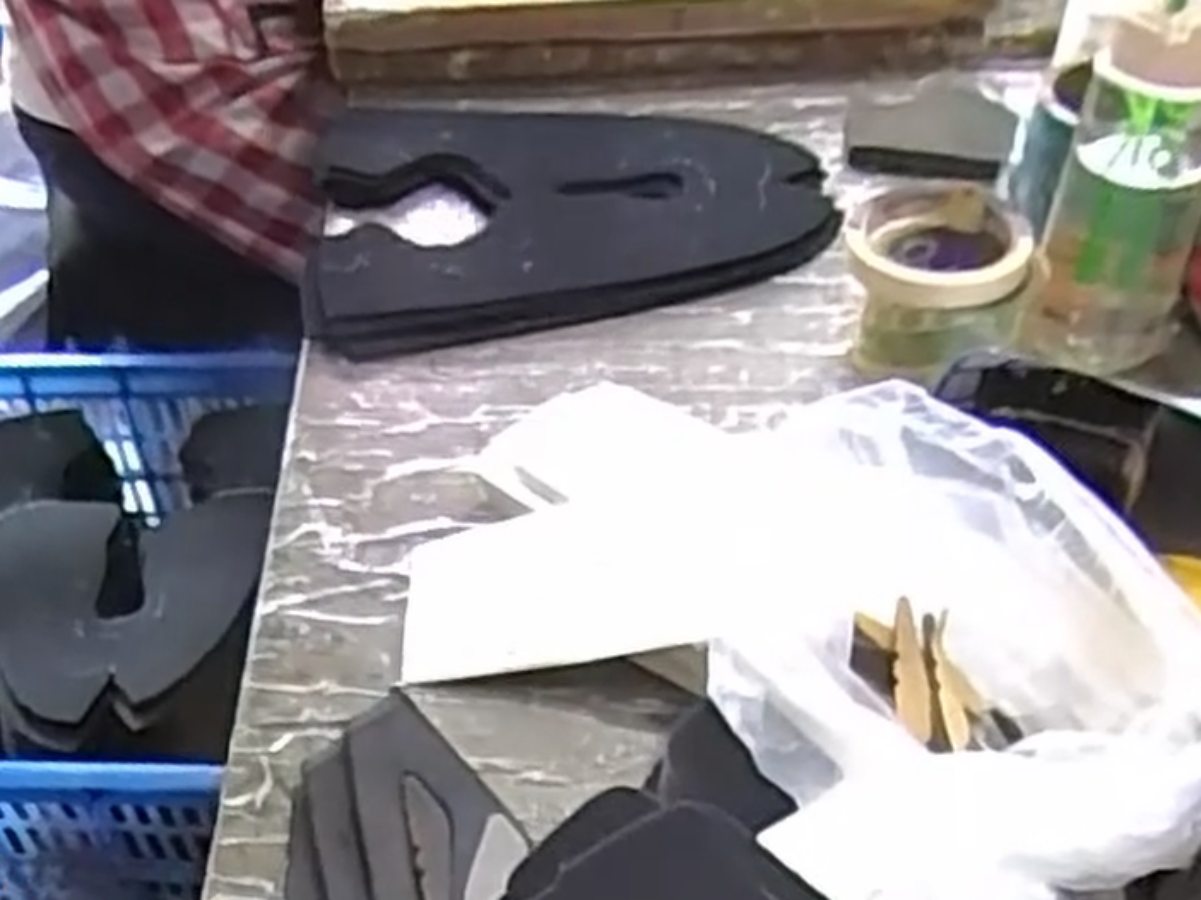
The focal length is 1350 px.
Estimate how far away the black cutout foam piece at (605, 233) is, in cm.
86.5
